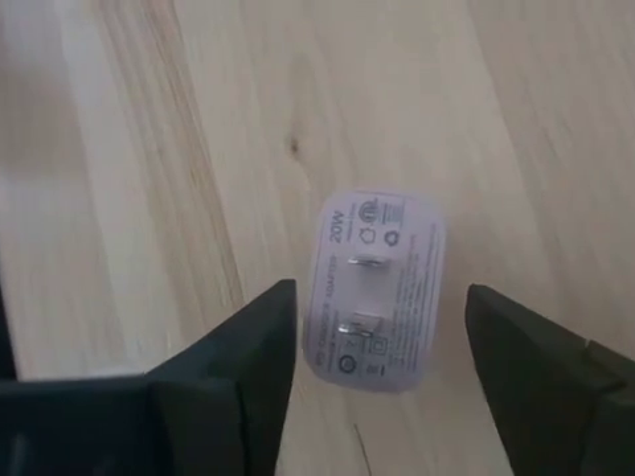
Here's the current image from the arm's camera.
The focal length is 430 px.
Compute the depth of the spot at pixel (90, 164) in camera coordinates.
(1) 17 cm
(2) 11 cm
-> (1) 17 cm
Where along the depth axis is the white wall charger at (375, 311), counting from the camera?
(1) 17 cm
(2) 68 cm
(3) 8 cm
(4) 34 cm
-> (3) 8 cm
Nearer to camera: the spot at pixel (148, 110), or the spot at pixel (521, 311)?
(1) the spot at pixel (148, 110)
(2) the spot at pixel (521, 311)
-> (2) the spot at pixel (521, 311)
How far away from the viewer does the spot at pixel (324, 74) sit?
(1) 9 cm
(2) 15 cm
(3) 6 cm
-> (2) 15 cm
Is the spot at pixel (588, 152) or is the spot at pixel (351, 76) the farther one from the camera?
(1) the spot at pixel (588, 152)
(2) the spot at pixel (351, 76)
-> (2) the spot at pixel (351, 76)
Please tell me the depth of the spot at pixel (351, 263) as seen from the camera.
(1) 18 cm
(2) 4 cm
(3) 2 cm
(4) 9 cm
-> (4) 9 cm
How far off is the white wall charger at (375, 311) from the spot at pixel (521, 311)?
(1) 3 cm
(2) 1 cm
(3) 5 cm
(4) 2 cm
-> (1) 3 cm
